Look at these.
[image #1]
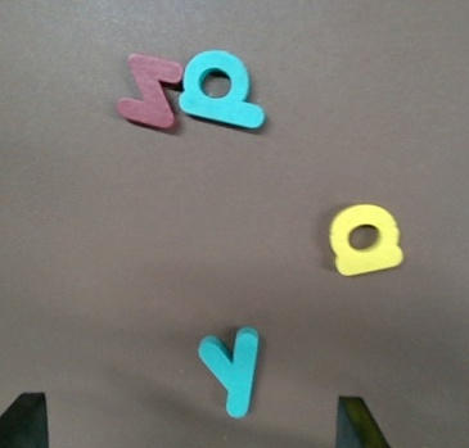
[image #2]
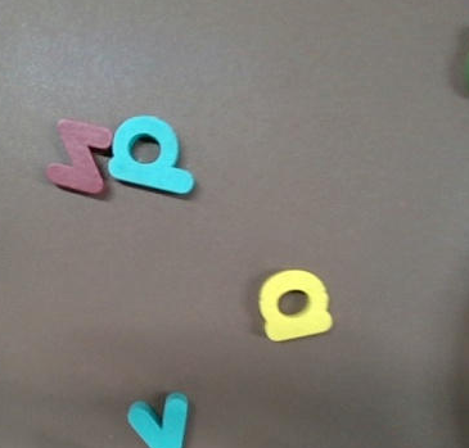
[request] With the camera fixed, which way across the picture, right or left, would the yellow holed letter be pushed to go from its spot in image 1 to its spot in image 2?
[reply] left
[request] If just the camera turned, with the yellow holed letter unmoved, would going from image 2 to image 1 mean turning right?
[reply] no
